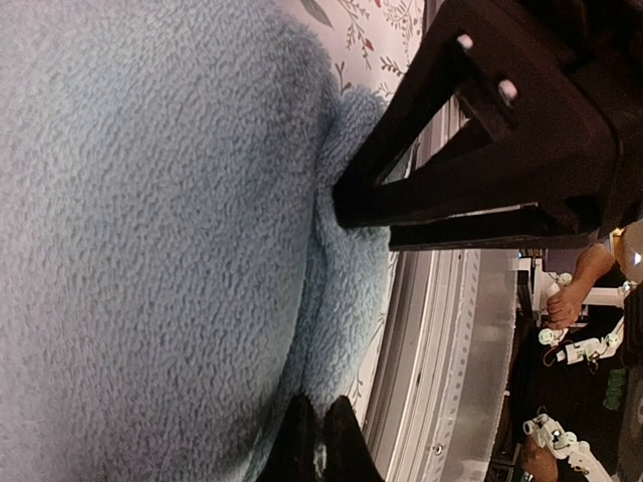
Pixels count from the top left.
(1) wrist view, how much up or down to line the jaws with the light blue towel at (182, 273)? [millimetres]
Solution: Up 50 mm.
(2) How far does the light blue towel at (182, 273) sit to either side of the jaws? [millimetres]
Solution: Left 30 mm.
(3) How far into the scene is the light blue towel at (182, 273), counting from the camera? [millimetres]
Solution: Approx. 69 mm.
